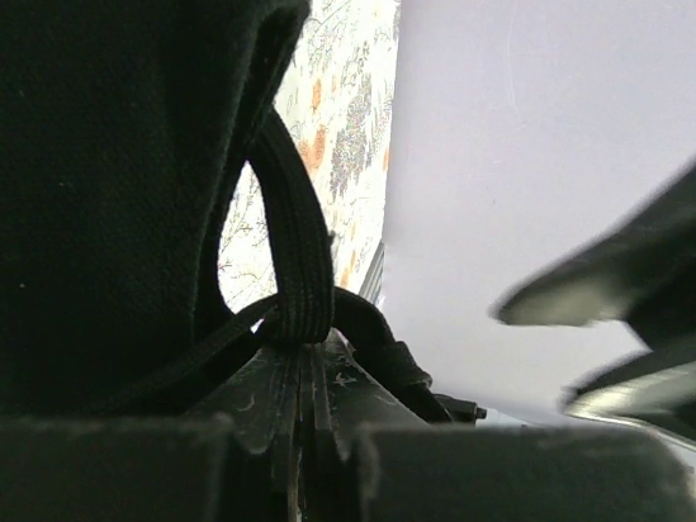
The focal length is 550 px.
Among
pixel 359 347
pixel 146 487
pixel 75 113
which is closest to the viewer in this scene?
pixel 146 487

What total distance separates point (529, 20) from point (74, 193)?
659mm

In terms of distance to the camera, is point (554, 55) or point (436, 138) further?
point (436, 138)

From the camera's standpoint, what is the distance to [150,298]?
0.085 meters

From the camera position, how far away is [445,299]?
841 mm

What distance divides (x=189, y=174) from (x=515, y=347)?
32.86 inches

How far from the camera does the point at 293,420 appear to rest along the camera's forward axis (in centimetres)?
7.8

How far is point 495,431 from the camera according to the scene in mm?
34

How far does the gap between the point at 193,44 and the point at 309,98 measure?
0.917ft

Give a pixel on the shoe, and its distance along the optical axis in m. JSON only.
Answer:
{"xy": [29, 179], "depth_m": 0.073}

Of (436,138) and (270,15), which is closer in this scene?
(270,15)

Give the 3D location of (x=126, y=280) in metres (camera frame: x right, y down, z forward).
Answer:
(-0.034, 0.003, 0.082)

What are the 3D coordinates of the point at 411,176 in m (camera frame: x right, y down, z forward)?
(0.085, -0.115, 0.751)

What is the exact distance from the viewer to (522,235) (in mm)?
758

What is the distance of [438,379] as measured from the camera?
3.033 ft

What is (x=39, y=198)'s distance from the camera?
0.243ft

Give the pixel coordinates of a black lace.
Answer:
(298, 242)

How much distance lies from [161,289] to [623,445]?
0.069 meters

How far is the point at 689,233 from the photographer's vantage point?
0.174 m
